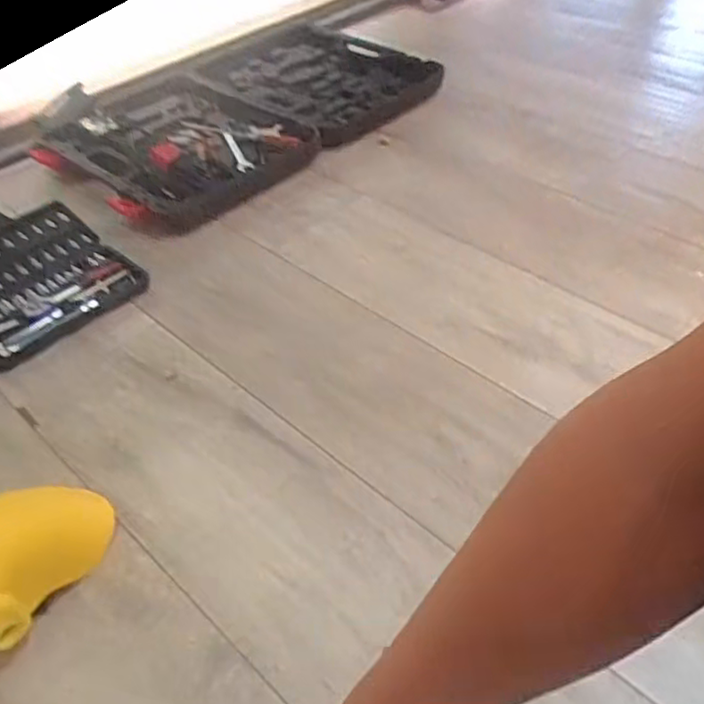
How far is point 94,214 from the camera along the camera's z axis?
3.417 feet

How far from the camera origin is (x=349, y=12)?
140.0cm

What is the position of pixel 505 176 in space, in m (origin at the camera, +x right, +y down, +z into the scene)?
(0.238, -0.271, 1.077)

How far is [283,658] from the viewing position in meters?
0.588

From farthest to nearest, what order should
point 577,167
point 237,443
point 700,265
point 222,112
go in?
point 222,112, point 577,167, point 700,265, point 237,443

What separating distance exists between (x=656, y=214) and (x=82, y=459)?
33.12 inches

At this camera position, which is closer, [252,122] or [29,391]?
[29,391]

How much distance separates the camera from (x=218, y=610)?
0.623 metres

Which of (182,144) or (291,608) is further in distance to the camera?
(182,144)

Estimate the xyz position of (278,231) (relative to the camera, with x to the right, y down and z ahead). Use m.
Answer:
(-0.107, -0.176, 1.017)

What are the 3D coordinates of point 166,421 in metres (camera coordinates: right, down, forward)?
(-0.211, 0.079, 0.792)

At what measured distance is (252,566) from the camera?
0.655 metres

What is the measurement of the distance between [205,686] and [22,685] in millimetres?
156

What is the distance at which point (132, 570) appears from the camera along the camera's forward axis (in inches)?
25.66

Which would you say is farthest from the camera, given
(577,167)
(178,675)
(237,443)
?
(577,167)

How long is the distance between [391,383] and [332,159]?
0.513 m

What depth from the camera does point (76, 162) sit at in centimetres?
107.2

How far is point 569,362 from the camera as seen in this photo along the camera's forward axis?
83.8cm

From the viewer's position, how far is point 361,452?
746 mm

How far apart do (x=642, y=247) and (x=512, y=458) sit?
422 millimetres

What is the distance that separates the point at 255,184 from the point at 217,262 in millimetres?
193

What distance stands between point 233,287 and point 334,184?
275 mm

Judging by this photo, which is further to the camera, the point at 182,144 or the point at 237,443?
the point at 182,144
